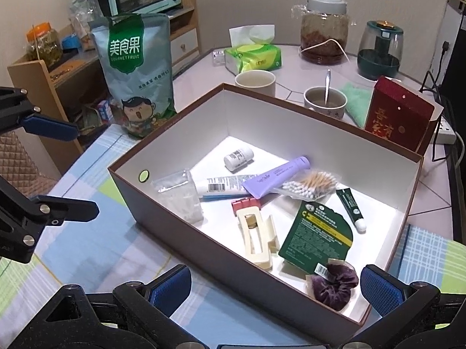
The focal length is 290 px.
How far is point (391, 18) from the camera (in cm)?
93.2
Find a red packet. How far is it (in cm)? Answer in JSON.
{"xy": [400, 118], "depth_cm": 40.3}
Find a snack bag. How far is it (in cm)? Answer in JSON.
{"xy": [139, 73], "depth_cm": 41.3}
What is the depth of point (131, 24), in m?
0.363
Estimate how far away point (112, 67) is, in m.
0.414
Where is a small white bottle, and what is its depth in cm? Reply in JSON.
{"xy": [239, 158], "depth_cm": 46.6}
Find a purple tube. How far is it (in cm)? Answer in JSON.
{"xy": [277, 176], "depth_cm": 43.4}
